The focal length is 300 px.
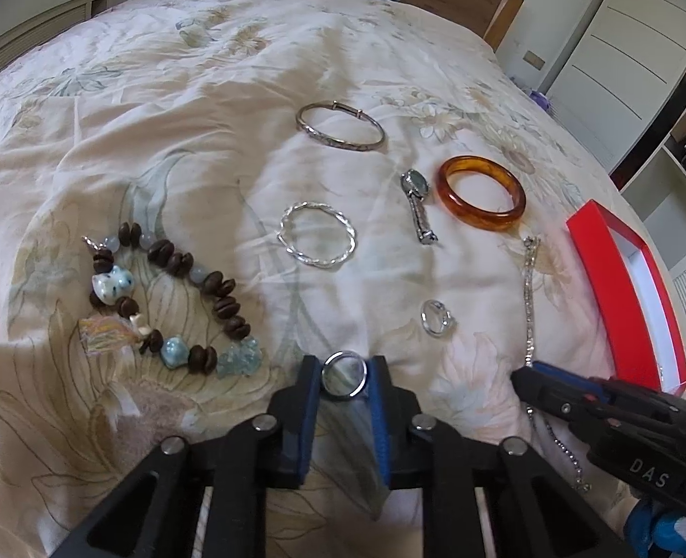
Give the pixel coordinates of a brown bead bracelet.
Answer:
(170,298)

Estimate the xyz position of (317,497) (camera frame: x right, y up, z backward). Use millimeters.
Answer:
(-9, -73, -82)

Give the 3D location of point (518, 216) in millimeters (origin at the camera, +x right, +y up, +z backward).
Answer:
(130, 47, -195)

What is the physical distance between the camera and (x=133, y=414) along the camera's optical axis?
7.7cm

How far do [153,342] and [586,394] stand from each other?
0.610ft

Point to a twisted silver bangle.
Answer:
(317, 242)

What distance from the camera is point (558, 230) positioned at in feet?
0.758

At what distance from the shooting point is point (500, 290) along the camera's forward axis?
0.164 metres

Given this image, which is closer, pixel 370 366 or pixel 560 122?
pixel 370 366

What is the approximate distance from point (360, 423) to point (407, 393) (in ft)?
0.076

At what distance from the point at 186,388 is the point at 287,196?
0.358 feet

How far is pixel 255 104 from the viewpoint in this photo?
177 millimetres

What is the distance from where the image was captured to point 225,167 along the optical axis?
14.5 cm

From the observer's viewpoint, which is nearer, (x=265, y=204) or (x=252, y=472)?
(x=252, y=472)

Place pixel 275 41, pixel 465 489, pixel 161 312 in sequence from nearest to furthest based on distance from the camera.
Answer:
pixel 465 489 < pixel 161 312 < pixel 275 41

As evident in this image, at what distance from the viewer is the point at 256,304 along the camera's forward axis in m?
0.121

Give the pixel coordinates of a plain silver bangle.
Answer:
(340, 126)

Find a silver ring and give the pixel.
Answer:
(343, 374)

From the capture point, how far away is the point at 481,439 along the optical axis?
0.112m

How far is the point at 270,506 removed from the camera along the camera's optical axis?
7.6 centimetres

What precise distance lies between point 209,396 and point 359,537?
2.89 inches
